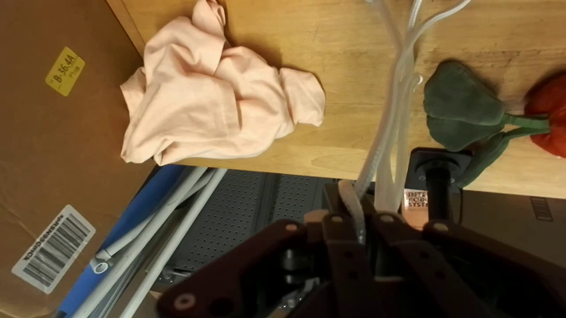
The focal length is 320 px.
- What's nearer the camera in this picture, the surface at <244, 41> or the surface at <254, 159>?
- The surface at <244, 41>
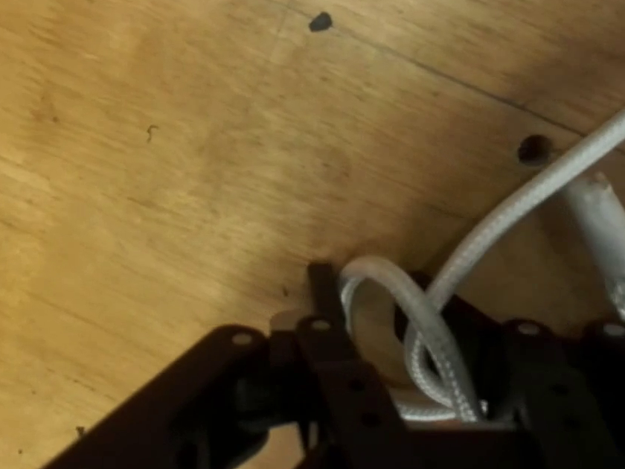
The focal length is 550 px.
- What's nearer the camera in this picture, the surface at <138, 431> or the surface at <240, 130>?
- The surface at <138, 431>
